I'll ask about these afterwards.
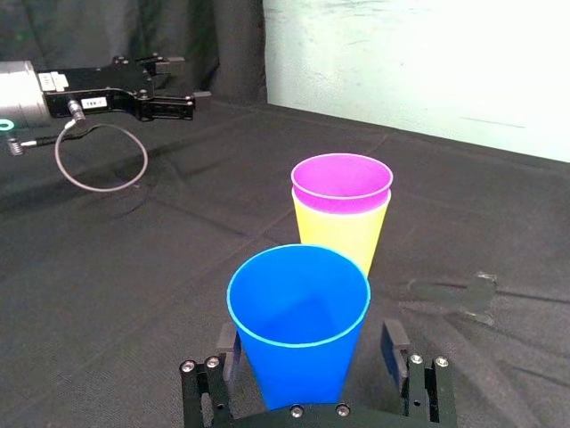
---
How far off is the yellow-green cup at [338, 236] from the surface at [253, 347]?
Approx. 3.5in.

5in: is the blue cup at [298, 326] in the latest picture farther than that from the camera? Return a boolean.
True

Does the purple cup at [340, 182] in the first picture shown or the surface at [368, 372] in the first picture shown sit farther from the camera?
The purple cup at [340, 182] in the first picture shown.

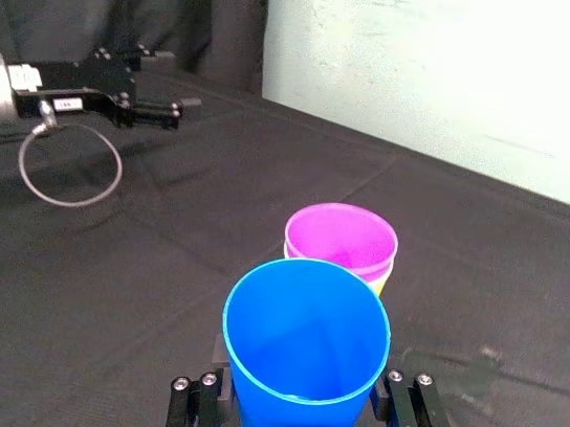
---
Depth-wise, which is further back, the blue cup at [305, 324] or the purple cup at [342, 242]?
The purple cup.

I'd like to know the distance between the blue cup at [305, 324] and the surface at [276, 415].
Approx. 2.0in.

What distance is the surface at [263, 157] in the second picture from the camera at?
Approx. 20.5in.

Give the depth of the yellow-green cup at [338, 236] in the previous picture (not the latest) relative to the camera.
Approx. 8.4in.

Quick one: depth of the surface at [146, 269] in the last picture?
Approx. 13.3in.

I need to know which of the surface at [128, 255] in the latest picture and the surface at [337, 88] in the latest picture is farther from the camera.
The surface at [337, 88] in the latest picture.

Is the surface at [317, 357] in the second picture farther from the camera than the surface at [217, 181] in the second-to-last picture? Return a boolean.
False

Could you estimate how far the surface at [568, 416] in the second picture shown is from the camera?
Approx. 10.0in.

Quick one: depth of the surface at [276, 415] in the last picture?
Approx. 5.2in.

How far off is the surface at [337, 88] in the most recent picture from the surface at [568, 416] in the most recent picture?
Approx. 30.8in.

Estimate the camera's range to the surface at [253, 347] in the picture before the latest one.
Approx. 6.1in.

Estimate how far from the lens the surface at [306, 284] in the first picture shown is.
Approx. 7.7in.

